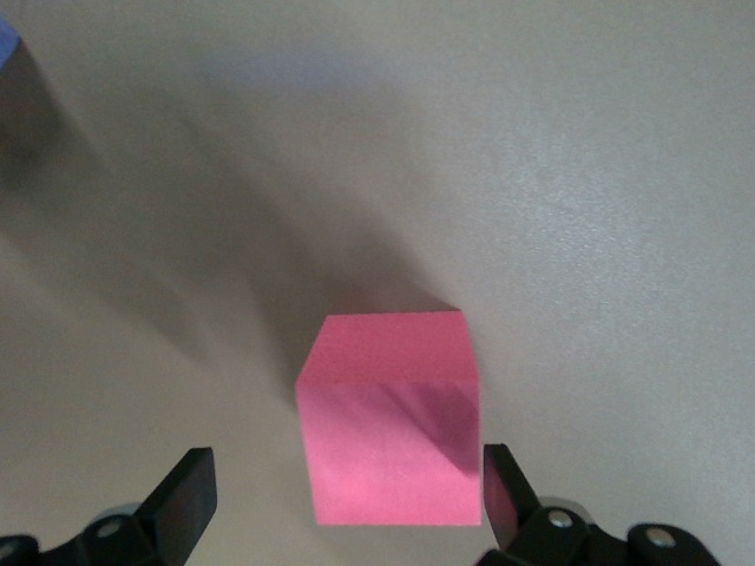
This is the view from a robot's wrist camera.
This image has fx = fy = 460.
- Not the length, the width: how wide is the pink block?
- 5.8 centimetres
